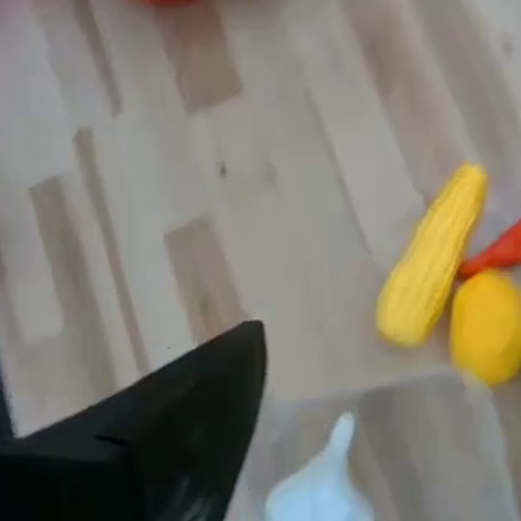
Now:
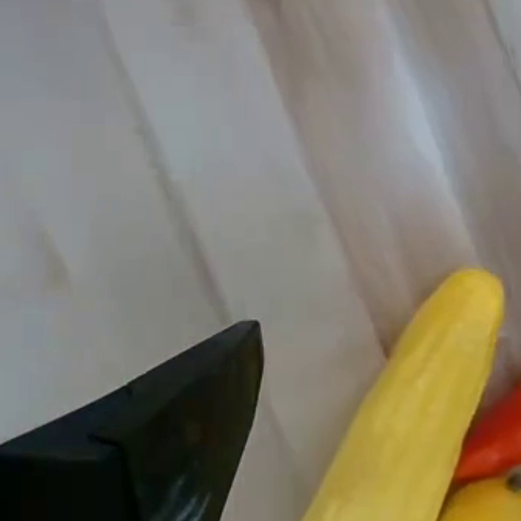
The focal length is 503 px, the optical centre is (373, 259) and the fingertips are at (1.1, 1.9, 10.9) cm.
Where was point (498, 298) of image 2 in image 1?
[484, 176]
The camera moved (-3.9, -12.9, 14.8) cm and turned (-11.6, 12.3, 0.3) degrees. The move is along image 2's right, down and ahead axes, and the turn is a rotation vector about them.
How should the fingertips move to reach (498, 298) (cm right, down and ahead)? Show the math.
Match in image 1: (484, 176)
Lens distortion: small
With the camera's turn undone = (484, 176) rotated by (11.6, -12.3, -0.3) degrees = (376, 69)
Shift in y = 69 - 298 = -229 px
Pixels from centre = 69 - 259 = -190 px
Depth = (focal length · move down - pixels from centre · move ahead) / shift = (503 · (-12.9) - (-190) · 14.8) / (-229) = (-6488.7 - (-2812)) / (-229) = -3676.7 / (-229) = 16.1 cm
Right of the camera = (x - centre x) · depth / focal length = (498 - 373) · 16.1 / 503 = 4.0 cm
Down from the camera = (y - centre y) · depth / focal length = (298 - 259) · 16.1 / 503 = 1.2 cm
Offset = (right, down, depth) - fingertips = (4.0, 1.2, 16.1) - (1.1, 1.9, 10.9) = (2.9, -0.7, 5.2) cm
If I closed now, would that point be between the fingertips? no
